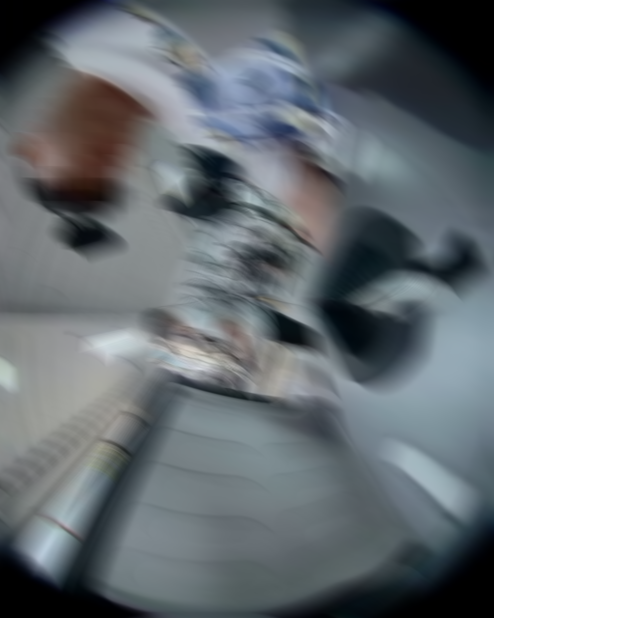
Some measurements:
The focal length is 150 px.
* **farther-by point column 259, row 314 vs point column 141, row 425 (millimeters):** 862
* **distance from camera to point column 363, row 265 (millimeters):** 66
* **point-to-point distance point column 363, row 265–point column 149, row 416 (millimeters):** 298
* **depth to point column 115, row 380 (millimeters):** 2001
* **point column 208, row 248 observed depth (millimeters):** 3717
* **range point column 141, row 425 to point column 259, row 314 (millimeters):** 910
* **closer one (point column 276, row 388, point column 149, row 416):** point column 149, row 416
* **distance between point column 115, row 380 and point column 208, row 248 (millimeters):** 3683
